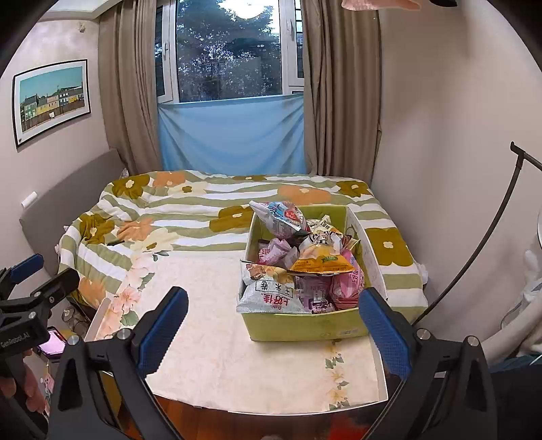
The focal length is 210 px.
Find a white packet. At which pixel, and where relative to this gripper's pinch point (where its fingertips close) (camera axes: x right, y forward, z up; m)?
[271,298], offset (-0.002, 0.178, -0.066)

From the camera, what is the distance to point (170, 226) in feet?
3.38

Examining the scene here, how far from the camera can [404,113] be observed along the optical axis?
901mm

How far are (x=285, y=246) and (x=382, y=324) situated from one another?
334 millimetres

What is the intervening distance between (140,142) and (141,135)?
0.196ft

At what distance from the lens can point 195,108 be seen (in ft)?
4.61

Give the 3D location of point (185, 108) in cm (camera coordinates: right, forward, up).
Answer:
(-72.2, 139.2, 103.0)

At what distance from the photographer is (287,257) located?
41.6cm

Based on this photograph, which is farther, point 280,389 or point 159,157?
point 159,157

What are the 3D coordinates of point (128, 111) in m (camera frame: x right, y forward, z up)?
(-1.142, 1.149, 0.961)

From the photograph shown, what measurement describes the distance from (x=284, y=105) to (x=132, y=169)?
140.5cm

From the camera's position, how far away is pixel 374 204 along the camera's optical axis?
110.5 cm

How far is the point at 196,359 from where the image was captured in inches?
13.47

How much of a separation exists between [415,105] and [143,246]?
5.436 feet

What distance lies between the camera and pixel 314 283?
395 millimetres

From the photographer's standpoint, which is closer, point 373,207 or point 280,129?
point 373,207

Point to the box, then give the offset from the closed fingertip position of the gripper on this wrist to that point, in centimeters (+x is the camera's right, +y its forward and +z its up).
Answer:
(305, 325), offset (5.4, 18.6, -11.7)

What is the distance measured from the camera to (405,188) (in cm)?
102.3

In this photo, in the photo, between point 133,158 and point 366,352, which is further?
point 133,158
